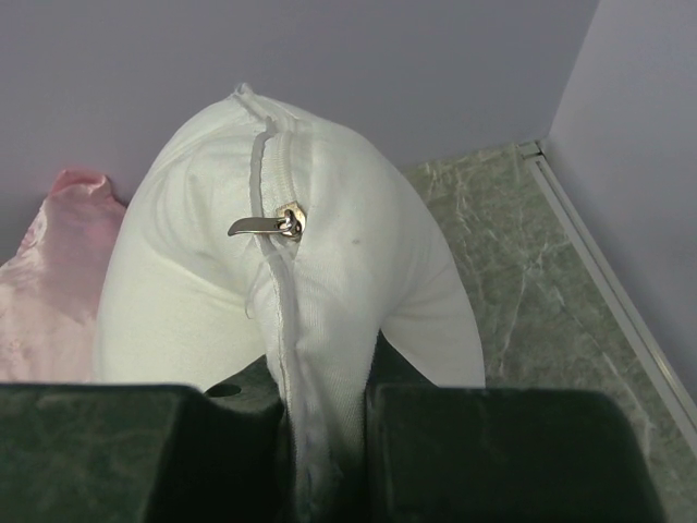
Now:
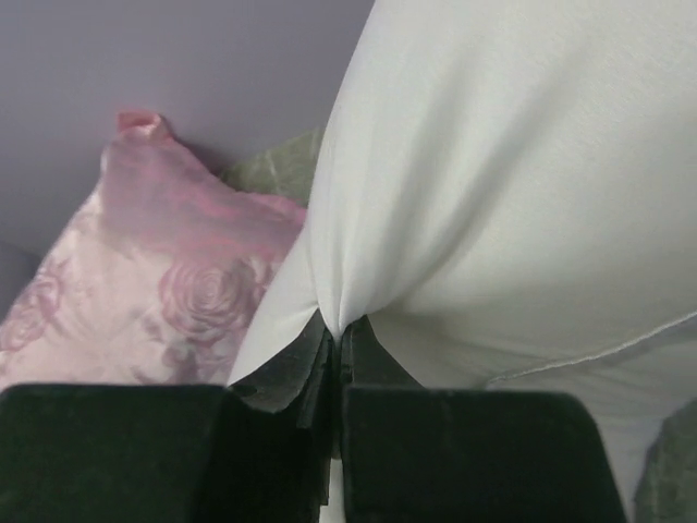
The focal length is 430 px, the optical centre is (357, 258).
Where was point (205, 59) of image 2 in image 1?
[167, 138]
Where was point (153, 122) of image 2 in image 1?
[98, 182]
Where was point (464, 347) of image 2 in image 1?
hidden
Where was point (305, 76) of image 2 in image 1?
hidden
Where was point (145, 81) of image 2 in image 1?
[101, 146]
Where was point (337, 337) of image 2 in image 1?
on the gripper
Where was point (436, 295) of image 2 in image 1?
hidden
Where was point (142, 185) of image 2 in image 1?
[89, 247]
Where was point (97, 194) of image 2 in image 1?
[36, 250]
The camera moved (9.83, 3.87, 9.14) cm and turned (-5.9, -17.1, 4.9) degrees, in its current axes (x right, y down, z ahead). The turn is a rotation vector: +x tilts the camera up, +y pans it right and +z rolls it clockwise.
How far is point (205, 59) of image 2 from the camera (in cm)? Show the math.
Same point in image 1: (167, 138)
Lens distortion: small
Corrected for the turn = (167, 138) rotated by (5.9, 17.1, -4.9) degrees = (292, 112)
Parallax in x = 292 - 205 = 87 px
Pixels from centre = 292 - 357 = -65 px
Depth = (focal length * move right - pixels from centre * move ahead) / parallax = (430 * 9.83 - (-65) * 9.14) / 87 = (4226.9 - (-594.1)) / 87 = 4821 / 87 = 55.4 cm
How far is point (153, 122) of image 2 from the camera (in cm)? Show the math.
Same point in image 1: (98, 182)
Lens distortion: small
Corrected for the turn = (98, 182) rotated by (5.9, 17.1, -4.9) degrees = (240, 162)
Parallax in x = 240 - 153 = 87 px
Pixels from centre = 240 - 357 = -117 px
Depth = (focal length * move right - pixels from centre * move ahead) / parallax = (430 * 9.83 - (-117) * 9.14) / 87 = (4226.9 - (-1069.38)) / 87 = 5296.28 / 87 = 60.9 cm
